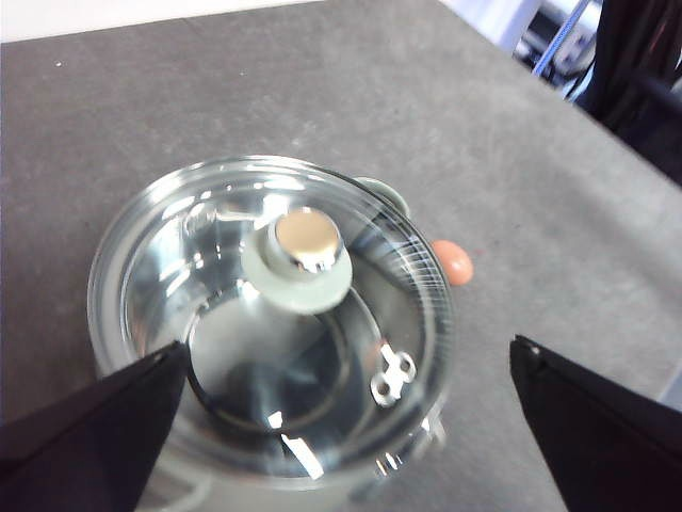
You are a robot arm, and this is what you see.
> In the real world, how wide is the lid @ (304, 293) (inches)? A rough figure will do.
9
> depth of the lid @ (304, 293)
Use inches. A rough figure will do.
11
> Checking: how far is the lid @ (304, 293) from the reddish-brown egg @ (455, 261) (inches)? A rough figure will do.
11
